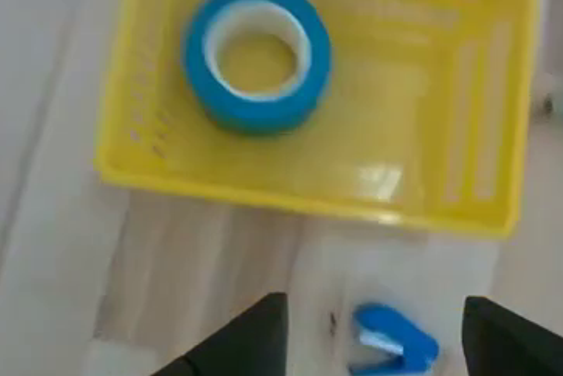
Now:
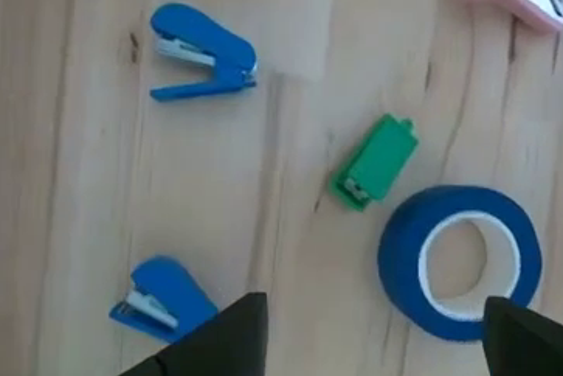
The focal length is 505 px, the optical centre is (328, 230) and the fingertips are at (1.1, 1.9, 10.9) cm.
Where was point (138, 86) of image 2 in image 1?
[333, 359]
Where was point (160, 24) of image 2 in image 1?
[364, 319]
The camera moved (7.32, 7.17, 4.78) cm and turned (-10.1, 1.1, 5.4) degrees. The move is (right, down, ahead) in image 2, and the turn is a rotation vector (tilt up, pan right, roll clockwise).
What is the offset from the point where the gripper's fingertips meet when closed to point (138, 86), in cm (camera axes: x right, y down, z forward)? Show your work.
Same point in image 1: (333, 359)
Lens distortion: small
With the camera's turn undone = (333, 359) rotated by (10.1, -1.1, -5.4) degrees = (331, 267)
Disparity in x = 331 - 138 = 193 px
Pixels from centre = 331 - 328 = 3 px
Depth = (focal length * move right - pixels from centre * move ahead) / disparity = (505 * 7.32 - 3 * 4.78) / 193 = (3696.6 - 14.34) / 193 = 3682.26 / 193 = 19.1 cm
Right of the camera = (x - centre x) * depth / focal length = (138 - 328) * 19.1 / 505 = -7.2 cm
Down from the camera = (y - centre y) * depth / focal length = (86 - 230) * 19.1 / 505 = -5.4 cm
From the fingertips = (right, down, depth) - fingertips = (-7.2, -5.4, 19.1) - (1.1, 1.9, 10.9) = (-8.3, -7.3, 8.2) cm
Between the fingers? no
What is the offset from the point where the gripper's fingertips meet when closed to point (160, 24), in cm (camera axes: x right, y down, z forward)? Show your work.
Same point in image 1: (364, 319)
Lens distortion: small
With the camera's turn undone = (364, 319) rotated by (10.1, -1.1, -5.4) degrees = (358, 226)
Disparity in y = 226 - 24 = 202 px
Pixels from centre = 226 - 230 = -4 px
Depth = (focal length * move down - pixels from centre * move ahead) / disparity = (505 * 7.17 - (-4) * 4.78) / 202 = (3620.85 - (-19.12)) / 202 = 3639.97 / 202 = 18.0 cm
Right of the camera = (x - centre x) * depth / focal length = (160 - 328) * 18.0 / 505 = -6.0 cm
Down from the camera = (y - centre y) * depth / focal length = (24 - 230) * 18.0 / 505 = -7.3 cm
From the fingertips = (right, down, depth) - fingertips = (-6.0, -7.3, 18.0) - (1.1, 1.9, 10.9) = (-7.1, -9.2, 7.1) cm
Between the fingers? no
